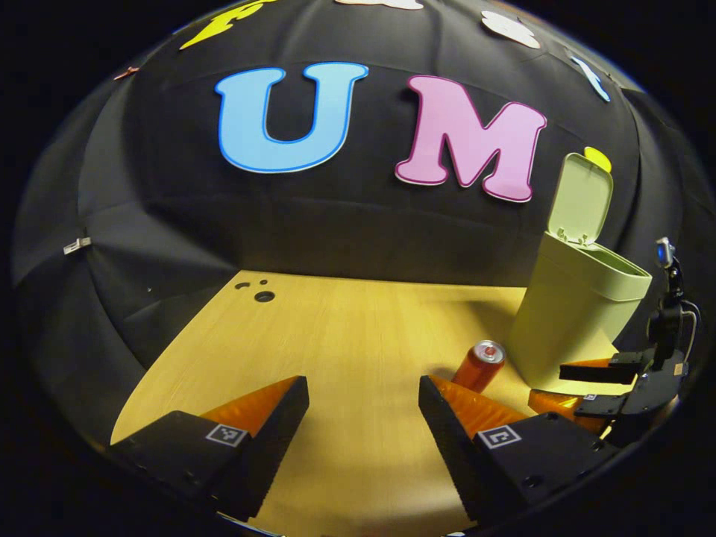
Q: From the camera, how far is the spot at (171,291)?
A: 54.4 cm
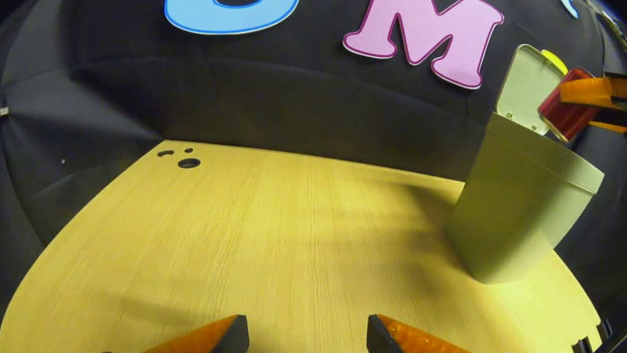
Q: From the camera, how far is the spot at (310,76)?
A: 52.9 cm
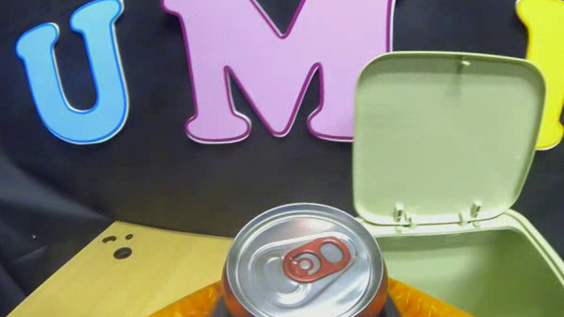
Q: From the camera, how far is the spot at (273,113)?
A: 45.7 cm
